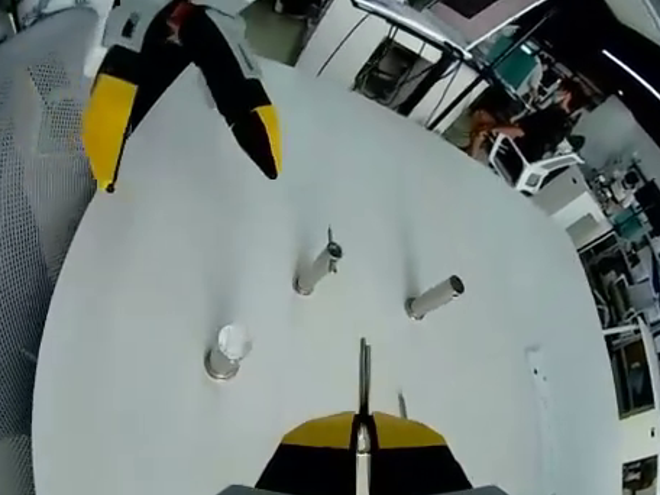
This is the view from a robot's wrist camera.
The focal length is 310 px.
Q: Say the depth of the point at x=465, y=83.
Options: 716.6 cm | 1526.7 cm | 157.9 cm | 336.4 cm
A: 157.9 cm
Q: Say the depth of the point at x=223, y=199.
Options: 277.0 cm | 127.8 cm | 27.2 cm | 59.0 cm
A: 27.2 cm
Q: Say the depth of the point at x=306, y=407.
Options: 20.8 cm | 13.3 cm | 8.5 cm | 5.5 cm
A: 20.8 cm
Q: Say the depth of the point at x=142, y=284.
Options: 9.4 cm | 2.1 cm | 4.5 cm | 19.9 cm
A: 19.9 cm
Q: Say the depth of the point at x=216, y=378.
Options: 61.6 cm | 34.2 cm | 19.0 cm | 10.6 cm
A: 19.0 cm
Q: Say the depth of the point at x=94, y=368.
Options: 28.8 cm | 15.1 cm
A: 15.1 cm
